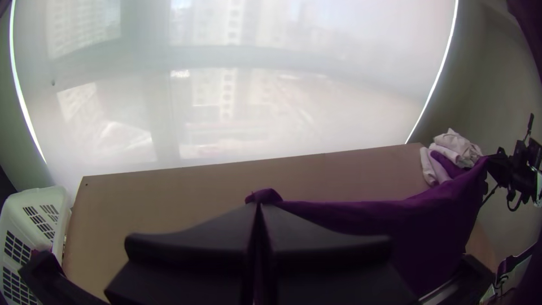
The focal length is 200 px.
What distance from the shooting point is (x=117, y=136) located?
1.748 ft

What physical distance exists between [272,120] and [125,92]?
0.496 meters

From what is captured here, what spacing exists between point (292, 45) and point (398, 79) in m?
0.557

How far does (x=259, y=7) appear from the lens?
0.406 metres

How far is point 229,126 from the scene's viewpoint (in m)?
0.647

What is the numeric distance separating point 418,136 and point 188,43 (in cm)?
129.8

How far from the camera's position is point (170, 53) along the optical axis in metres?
0.434

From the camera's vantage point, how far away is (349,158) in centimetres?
49.1

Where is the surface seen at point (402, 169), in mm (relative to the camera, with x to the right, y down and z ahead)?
(459, 41, 493)

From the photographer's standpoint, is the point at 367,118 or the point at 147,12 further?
the point at 367,118

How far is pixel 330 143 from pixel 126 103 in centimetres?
80.3

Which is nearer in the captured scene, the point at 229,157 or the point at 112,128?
the point at 112,128

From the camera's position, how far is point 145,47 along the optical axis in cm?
39.6

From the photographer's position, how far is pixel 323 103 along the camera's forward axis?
67.1 cm

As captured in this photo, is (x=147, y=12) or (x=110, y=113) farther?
(x=110, y=113)

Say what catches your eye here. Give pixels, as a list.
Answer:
- t-shirt [361, 217]

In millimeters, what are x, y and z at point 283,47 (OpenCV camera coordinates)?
(75, -318, 506)

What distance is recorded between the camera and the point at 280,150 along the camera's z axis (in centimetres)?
76.9
